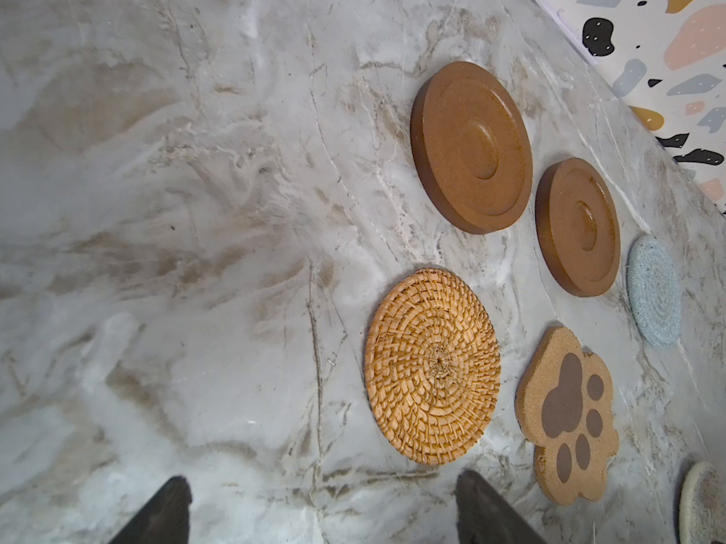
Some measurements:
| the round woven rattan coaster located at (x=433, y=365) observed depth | 8 inches |
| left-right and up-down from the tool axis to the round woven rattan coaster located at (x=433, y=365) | right by 3 inches, down by 2 inches |
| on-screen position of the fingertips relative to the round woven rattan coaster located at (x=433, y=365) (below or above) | below |
